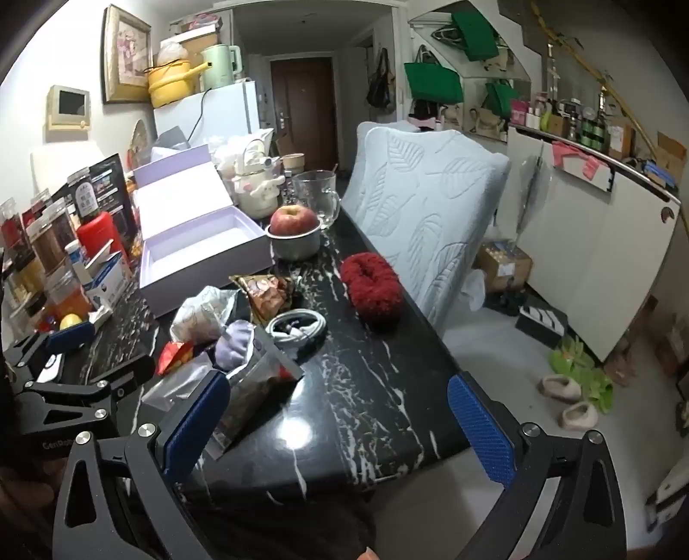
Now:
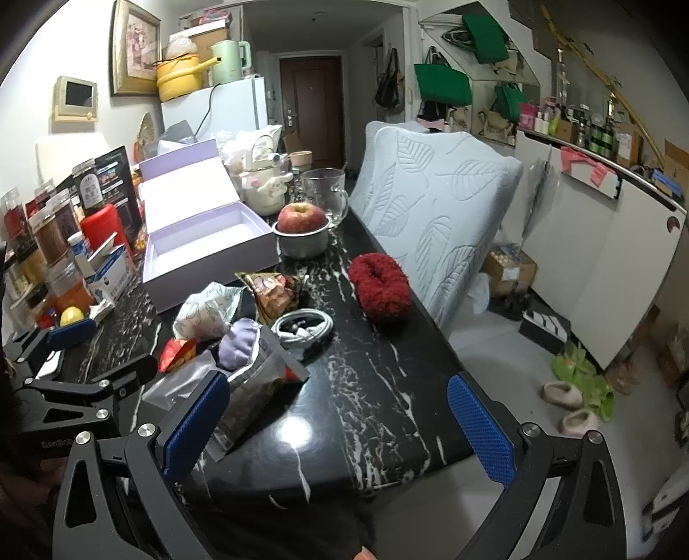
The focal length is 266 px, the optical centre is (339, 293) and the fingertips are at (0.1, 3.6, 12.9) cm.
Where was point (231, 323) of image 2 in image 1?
[226, 325]
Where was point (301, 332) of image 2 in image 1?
[294, 332]
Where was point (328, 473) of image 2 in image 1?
[323, 469]
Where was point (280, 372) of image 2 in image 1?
[274, 371]
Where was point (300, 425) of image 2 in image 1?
[296, 423]
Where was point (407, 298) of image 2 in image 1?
[398, 296]
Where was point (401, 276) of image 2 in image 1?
[392, 275]
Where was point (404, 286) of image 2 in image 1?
[394, 284]
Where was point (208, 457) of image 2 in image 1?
[207, 456]
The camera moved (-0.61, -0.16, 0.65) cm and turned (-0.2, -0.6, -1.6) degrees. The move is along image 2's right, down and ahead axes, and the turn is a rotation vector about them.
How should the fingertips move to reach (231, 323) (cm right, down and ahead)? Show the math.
Match in image 1: (226, 325)
Lens distortion: small
Corrected for the turn = (226, 325) rotated by (0.2, 0.6, 1.6) degrees = (228, 321)
Parallax in x = 228 − 231 = -3 px, too small to triangulate
Depth by eye ≈ 28.1 cm
Right of the camera ≈ -12.1 cm
Down from the camera ≈ 3.3 cm
Offset = (right, down, depth) − fingertips = (-12.1, 3.3, 28.1) − (0.1, 3.6, 12.9) = (-12.2, -0.3, 15.2) cm
Between the fingers? no
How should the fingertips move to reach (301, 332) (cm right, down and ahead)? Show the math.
Match in image 1: (294, 332)
Lens distortion: small
Corrected for the turn = (294, 332) rotated by (0.2, 0.6, 1.6) degrees = (296, 330)
Parallax in x = 296 − 301 = -5 px, too small to triangulate
Depth by eye ≈ 27.6 cm
Right of the camera = (x − centre x) × depth / focal length = (301 − 339) × 27.6 / 266 = -3.9 cm
Down from the camera = (y − centre y) × depth / focal length = (332 − 293) × 27.6 / 266 = 4.0 cm
Offset = (right, down, depth) − fingertips = (-3.9, 4.0, 27.6) − (0.1, 3.6, 12.9) = (-4.0, 0.4, 14.7) cm
Between the fingers? no
